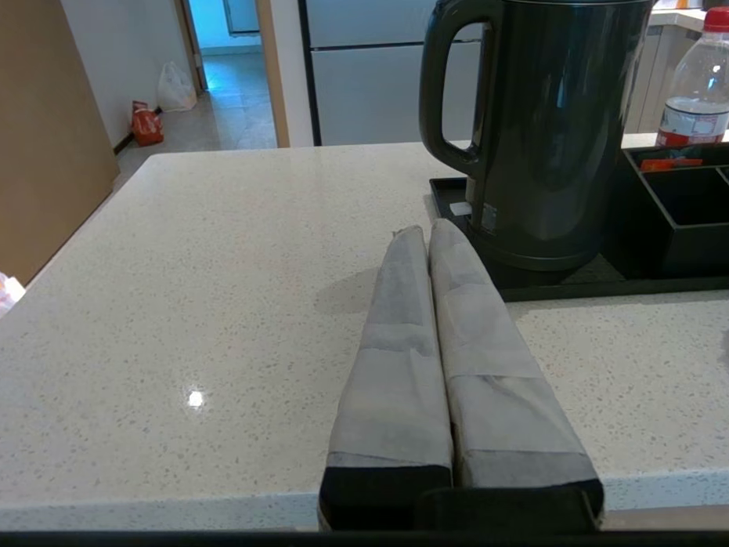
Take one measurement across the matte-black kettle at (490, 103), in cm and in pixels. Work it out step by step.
Actual size ≈ 18.2 cm
Edge pixels: (419, 88), (621, 133)
Size in pixels = √((621 − 419)² + (133 − 88)²) = 207 px
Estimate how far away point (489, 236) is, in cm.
51.7
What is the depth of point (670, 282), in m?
0.47
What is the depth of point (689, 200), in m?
0.52
